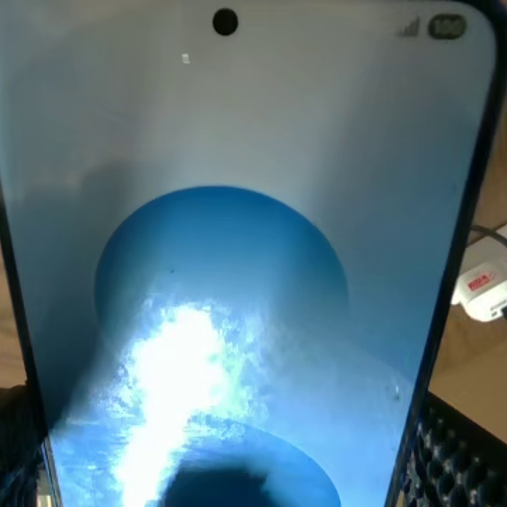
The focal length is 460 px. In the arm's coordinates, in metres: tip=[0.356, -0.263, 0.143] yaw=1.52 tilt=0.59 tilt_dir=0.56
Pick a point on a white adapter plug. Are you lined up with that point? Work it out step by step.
White adapter plug: pixel (493, 279)
Where the gripper would land: (221, 415)
Gap right in the picture ≈ 0.285 m
Gap up in the picture ≈ -0.232 m, ignoring height (the point only appears above the landing spot because of the viewpoint)
Picture right, in the arm's axes = (cos(yaw), sin(yaw)) = (cos(1.52), sin(1.52)) = (0.051, 0.999)
Picture up, in the arm's axes = (-sin(yaw), cos(yaw)) = (-0.999, 0.051)
Move = gap right × picture right + gap up × picture up = 0.285 × (0.051, 0.999) + (-0.232) × (-0.999, 0.051) = (0.246, 0.273) m
Goal = tip + move = (0.356, -0.263) + (0.246, 0.273) = (0.602, 0.010) m
Length of the move = √(0.246² + 0.273²) = 0.367 m
Lined up (within 0.02 m)? 0.367 ≥ 0.02, so no
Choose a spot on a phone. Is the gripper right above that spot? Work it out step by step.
Phone: pixel (223, 211)
Where the gripper would land: (221, 415)
Gap right in the picture ≈ 0.007 m
Gap up in the picture ≈ 0.043 m
Picture right, in the arm's axes = (cos(yaw), sin(yaw)) = (cos(1.52), sin(1.52)) = (0.051, 0.999)
Picture up, in the arm's axes = (-sin(yaw), cos(yaw)) = (-0.999, 0.051)
Move = gap right × picture right + gap up × picture up = 0.007 × (0.051, 0.999) + 0.043 × (-0.999, 0.051) = (-0.043, 0.009) m
Goal = tip + move = (0.356, -0.263) + (-0.043, 0.009) = (0.313, -0.254) m
Length of the move = √((-0.043)² + 0.009²) = 0.044 m
Lined up (within 0.02 m)? 0.044 ≥ 0.02, so no
